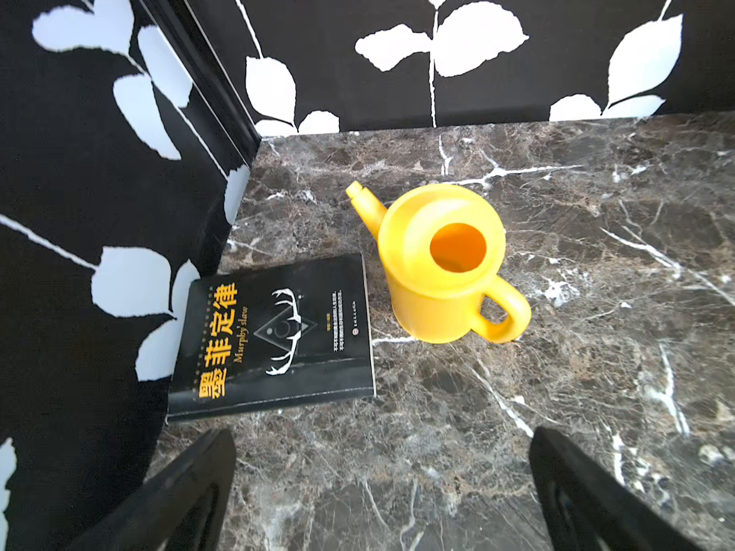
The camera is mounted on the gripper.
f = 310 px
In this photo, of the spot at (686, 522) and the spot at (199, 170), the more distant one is the spot at (199, 170).
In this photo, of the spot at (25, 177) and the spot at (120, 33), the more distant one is the spot at (120, 33).
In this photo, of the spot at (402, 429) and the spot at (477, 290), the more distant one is the spot at (402, 429).
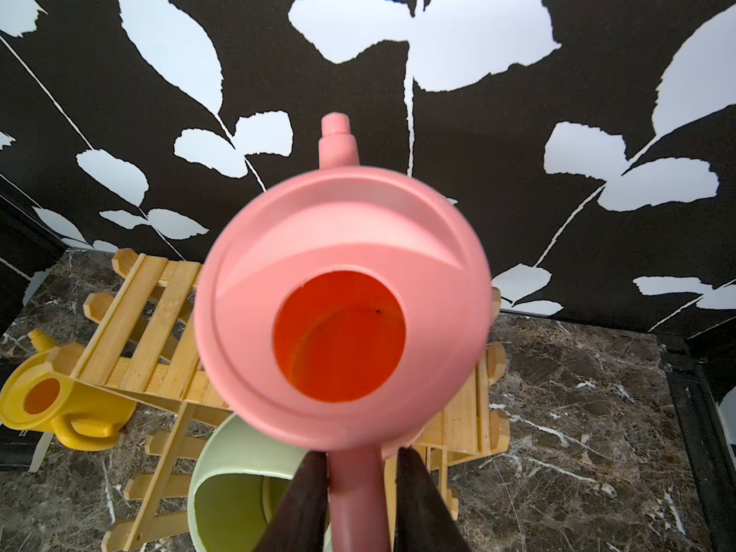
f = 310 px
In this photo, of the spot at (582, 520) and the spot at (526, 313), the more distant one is the spot at (526, 313).
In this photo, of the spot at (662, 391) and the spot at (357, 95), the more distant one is the spot at (662, 391).
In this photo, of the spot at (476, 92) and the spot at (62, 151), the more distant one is the spot at (62, 151).
